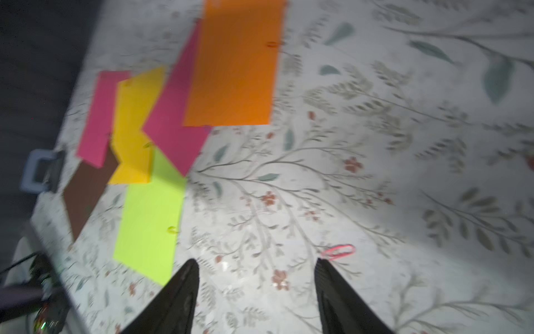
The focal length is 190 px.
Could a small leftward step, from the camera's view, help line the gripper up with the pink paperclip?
no
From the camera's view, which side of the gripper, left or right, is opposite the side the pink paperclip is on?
left
